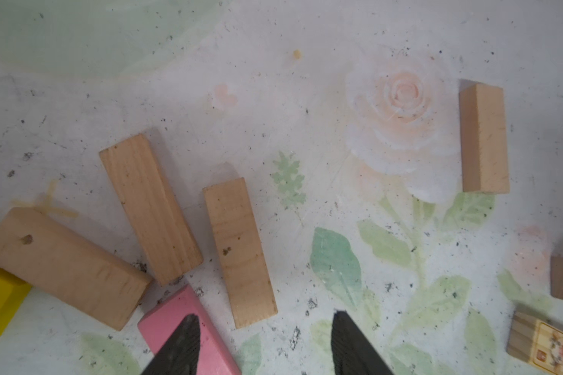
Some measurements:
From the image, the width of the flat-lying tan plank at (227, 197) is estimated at 2.4 centimetres.
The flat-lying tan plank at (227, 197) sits 14.7 centimetres from the camera.
